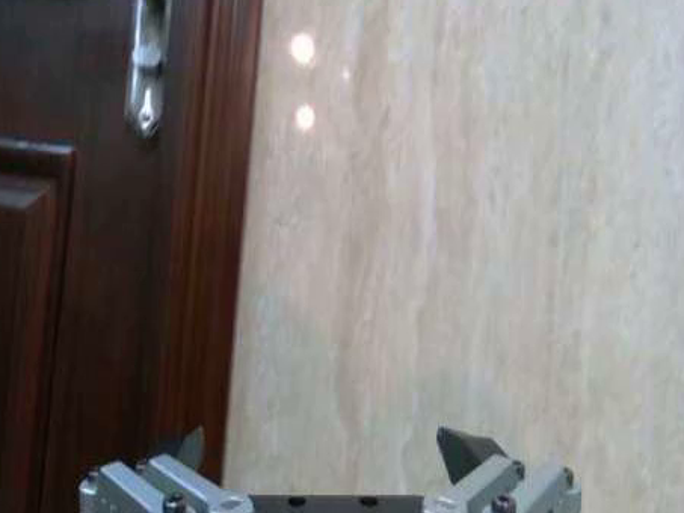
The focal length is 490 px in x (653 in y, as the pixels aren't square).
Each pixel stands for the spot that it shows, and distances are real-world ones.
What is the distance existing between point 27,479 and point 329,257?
344mm

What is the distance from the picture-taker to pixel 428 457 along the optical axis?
37.3cm

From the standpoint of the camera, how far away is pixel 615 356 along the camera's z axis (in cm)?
39.2

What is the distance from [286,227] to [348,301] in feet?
0.211

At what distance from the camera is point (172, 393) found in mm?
342

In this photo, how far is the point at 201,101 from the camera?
36.4 cm

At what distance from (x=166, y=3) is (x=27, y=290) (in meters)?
0.254

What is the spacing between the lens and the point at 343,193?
1.261 ft

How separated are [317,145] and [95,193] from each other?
23.9 centimetres

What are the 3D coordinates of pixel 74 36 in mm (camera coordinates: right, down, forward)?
(-270, -167, 474)

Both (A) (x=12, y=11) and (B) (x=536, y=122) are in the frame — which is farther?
(A) (x=12, y=11)

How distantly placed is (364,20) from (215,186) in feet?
0.512

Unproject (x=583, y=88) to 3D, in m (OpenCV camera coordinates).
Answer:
(0.189, -0.099, 0.407)

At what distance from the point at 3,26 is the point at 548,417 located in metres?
0.574

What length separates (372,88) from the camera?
39.3 cm

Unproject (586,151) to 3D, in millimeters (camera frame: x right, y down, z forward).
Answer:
(190, -61, 403)

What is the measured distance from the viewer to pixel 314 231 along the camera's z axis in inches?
14.97

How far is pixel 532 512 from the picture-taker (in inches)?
5.43

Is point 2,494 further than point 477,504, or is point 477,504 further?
point 2,494

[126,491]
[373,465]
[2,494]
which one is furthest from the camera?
[2,494]

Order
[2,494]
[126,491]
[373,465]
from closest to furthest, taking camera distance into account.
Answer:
[126,491], [373,465], [2,494]

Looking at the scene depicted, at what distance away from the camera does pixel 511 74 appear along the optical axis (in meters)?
0.403

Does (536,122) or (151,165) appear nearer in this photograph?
(536,122)
